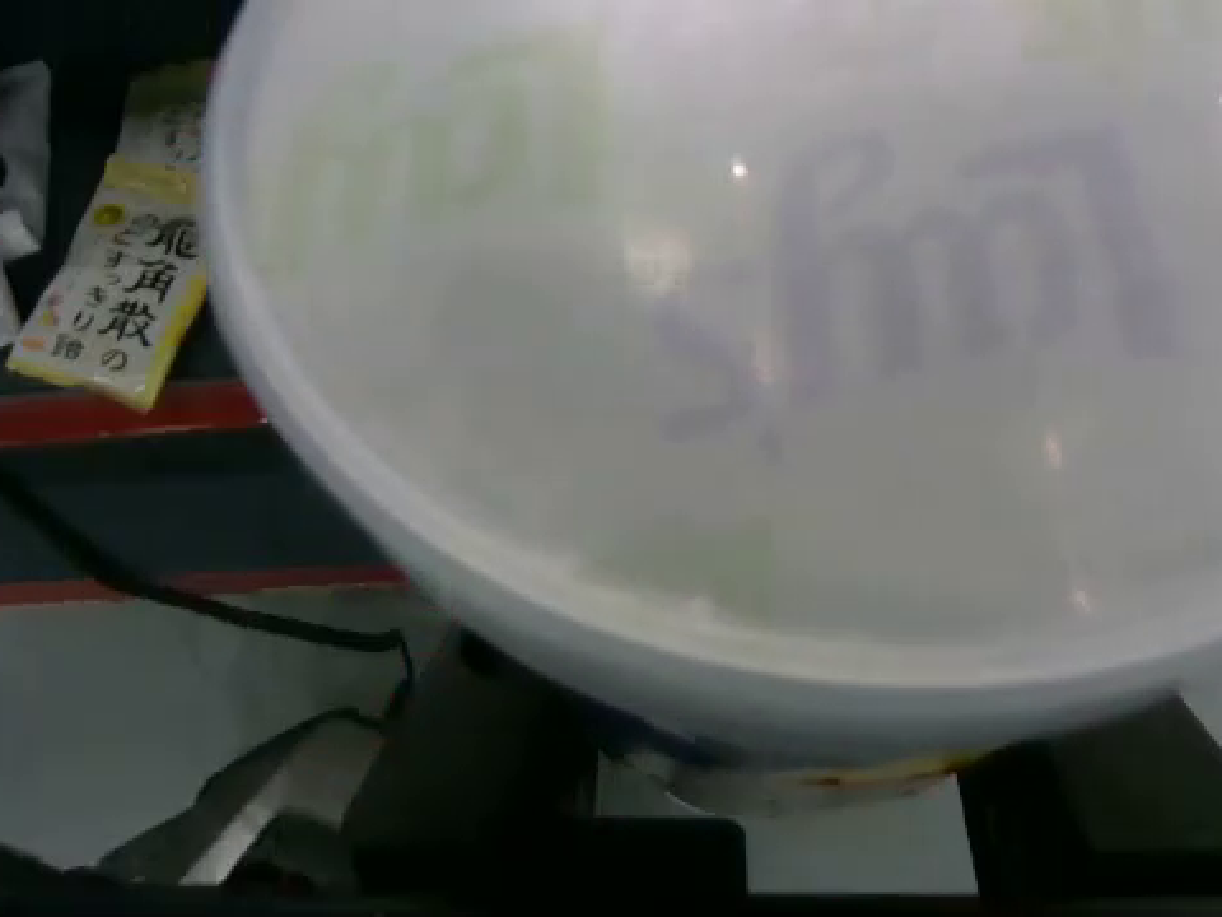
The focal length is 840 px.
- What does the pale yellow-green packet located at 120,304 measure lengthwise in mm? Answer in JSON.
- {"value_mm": 184}
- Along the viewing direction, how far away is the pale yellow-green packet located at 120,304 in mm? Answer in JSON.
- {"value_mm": 613}
